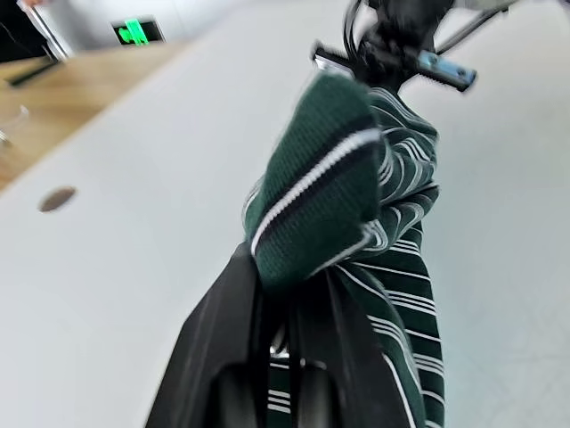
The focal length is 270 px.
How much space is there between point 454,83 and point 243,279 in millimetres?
228

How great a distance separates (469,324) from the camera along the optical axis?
16.8 centimetres

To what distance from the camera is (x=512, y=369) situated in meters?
0.151

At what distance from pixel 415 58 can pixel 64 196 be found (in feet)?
1.326

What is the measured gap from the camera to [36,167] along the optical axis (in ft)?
1.294

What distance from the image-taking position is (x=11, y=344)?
213mm

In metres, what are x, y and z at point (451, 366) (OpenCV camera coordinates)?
(0.095, 0.079, 0.155)

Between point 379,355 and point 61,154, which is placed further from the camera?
point 61,154

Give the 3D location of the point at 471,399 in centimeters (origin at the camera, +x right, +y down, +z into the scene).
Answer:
(10.0, 9.2, 14.5)

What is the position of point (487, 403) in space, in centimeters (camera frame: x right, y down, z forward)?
(10.7, 9.3, 14.3)

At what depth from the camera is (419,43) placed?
0.205 metres

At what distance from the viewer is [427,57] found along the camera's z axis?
203mm

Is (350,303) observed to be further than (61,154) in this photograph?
No

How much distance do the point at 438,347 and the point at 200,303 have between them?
157mm

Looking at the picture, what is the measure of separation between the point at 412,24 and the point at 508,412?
25.6cm

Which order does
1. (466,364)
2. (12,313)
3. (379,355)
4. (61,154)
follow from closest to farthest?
(379,355) → (466,364) → (12,313) → (61,154)

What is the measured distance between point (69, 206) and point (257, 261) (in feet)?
1.169

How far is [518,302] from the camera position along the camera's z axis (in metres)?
0.172

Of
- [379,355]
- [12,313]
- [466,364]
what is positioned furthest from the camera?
[12,313]

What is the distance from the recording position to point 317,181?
5.6 centimetres

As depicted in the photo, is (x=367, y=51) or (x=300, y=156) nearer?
(x=300, y=156)

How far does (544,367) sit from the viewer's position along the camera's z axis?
0.488ft

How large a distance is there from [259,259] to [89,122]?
0.549 m
